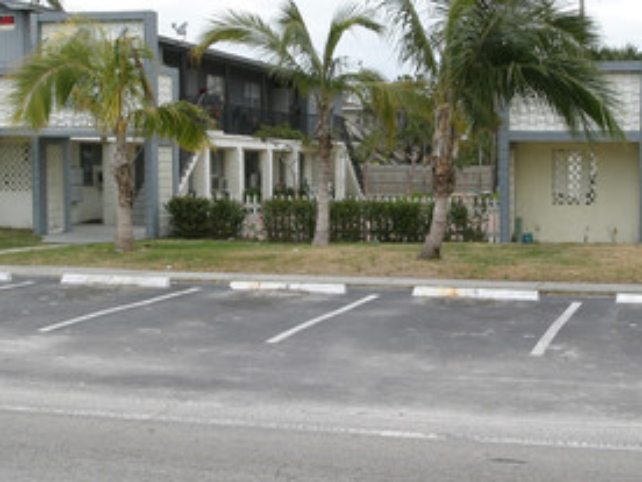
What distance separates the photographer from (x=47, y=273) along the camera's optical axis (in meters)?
18.2

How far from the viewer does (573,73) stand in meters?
17.2

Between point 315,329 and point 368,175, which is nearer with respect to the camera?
point 315,329

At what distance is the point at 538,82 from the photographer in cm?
1740

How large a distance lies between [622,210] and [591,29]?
304 inches

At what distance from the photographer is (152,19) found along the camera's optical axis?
24607 millimetres

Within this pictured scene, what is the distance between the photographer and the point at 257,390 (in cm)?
939

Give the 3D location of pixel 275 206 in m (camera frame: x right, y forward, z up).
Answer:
(-1.03, 24.07, 0.81)

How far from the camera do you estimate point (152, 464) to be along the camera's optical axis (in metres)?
6.91

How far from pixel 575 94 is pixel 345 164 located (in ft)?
69.4

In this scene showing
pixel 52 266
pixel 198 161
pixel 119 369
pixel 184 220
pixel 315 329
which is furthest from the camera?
pixel 198 161

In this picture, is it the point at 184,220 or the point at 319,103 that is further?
the point at 184,220

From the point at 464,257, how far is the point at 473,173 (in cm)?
3051

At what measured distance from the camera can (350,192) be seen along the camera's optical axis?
3976 cm

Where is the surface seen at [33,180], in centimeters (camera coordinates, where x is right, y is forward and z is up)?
(-703, 2592, 149)

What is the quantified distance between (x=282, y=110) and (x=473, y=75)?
22.0 metres

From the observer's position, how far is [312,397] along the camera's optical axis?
912cm

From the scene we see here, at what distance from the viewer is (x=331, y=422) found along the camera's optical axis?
8.17 meters

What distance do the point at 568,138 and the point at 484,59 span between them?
22.0 ft

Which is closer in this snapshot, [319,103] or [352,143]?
[319,103]

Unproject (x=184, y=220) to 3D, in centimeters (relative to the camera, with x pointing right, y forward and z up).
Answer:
(-319, 2483, 50)

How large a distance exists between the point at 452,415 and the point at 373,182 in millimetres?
37232

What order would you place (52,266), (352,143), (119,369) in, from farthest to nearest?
(352,143) > (52,266) > (119,369)
